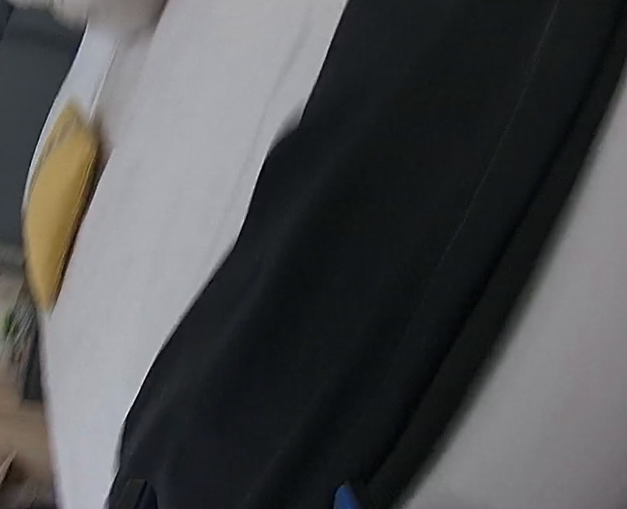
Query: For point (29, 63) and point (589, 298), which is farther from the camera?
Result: Point (29, 63).
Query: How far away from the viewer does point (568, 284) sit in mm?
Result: 129 millimetres.
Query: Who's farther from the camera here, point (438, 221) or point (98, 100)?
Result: Point (98, 100).
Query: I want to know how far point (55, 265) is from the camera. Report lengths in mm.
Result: 933 millimetres.
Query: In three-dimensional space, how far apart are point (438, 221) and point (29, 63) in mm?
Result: 1768 millimetres.
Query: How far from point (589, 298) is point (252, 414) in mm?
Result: 154 millimetres.
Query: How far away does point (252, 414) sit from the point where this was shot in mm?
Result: 213 millimetres.
